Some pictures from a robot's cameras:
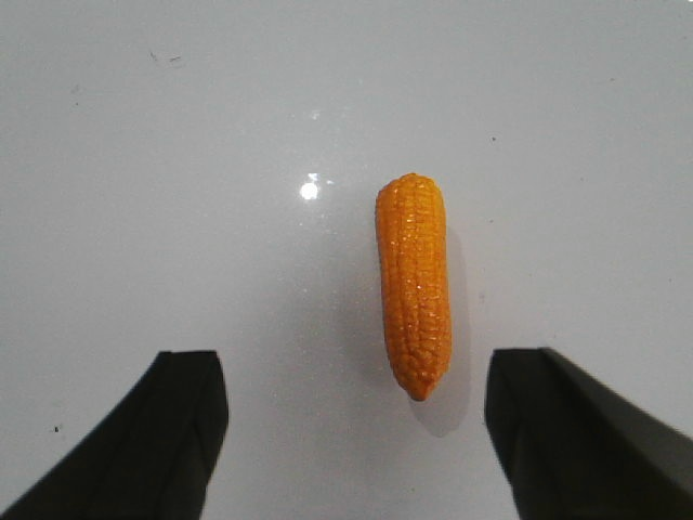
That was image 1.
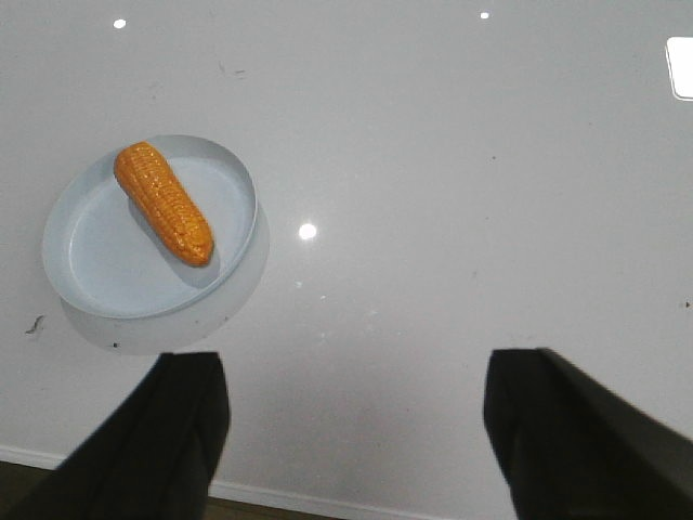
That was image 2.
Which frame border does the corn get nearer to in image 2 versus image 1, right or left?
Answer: left
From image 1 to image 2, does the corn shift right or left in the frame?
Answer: left
